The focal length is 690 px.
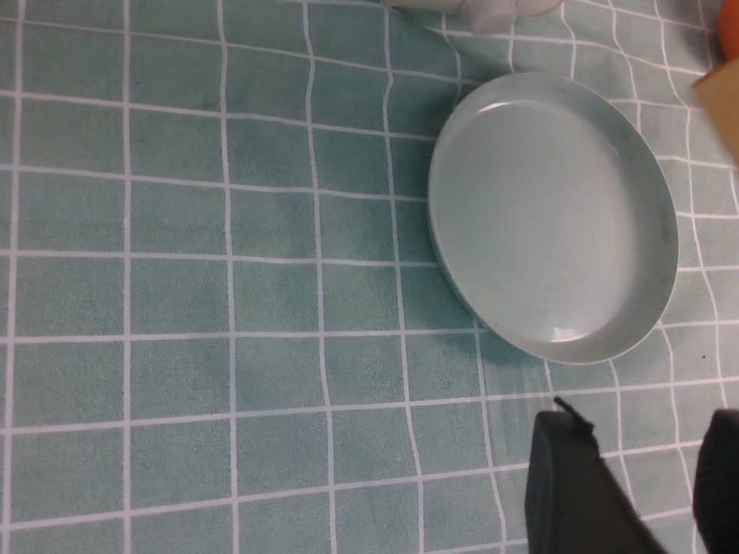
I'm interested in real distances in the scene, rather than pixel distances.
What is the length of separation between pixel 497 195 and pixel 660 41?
0.213 meters

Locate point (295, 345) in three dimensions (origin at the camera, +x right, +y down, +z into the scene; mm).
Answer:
(-38, 35, 355)

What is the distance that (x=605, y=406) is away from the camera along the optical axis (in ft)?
1.398

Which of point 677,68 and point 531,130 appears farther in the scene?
point 677,68

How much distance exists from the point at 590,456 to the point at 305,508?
0.266m

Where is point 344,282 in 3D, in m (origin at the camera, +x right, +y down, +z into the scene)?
(-0.014, 0.003, 0.375)

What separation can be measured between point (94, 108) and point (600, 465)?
316mm

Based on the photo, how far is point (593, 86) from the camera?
475 millimetres

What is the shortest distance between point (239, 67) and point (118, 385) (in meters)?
0.178

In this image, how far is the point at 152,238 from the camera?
1.111 ft

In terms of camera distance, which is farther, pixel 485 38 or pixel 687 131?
pixel 687 131

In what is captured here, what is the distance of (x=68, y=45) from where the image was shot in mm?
341

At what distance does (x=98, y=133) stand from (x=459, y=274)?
0.665 ft

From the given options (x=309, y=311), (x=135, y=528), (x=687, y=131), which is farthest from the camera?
(x=687, y=131)

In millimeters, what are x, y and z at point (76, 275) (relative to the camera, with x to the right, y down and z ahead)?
(-134, 0, 321)

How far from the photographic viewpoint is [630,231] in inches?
18.10

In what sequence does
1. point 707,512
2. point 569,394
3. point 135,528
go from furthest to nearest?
1. point 569,394
2. point 135,528
3. point 707,512

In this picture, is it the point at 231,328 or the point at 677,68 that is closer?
the point at 231,328

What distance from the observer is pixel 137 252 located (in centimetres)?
33.4

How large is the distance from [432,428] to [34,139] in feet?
0.801

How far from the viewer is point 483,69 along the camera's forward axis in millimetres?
440

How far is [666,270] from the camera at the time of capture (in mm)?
450

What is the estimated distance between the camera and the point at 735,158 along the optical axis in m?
0.413
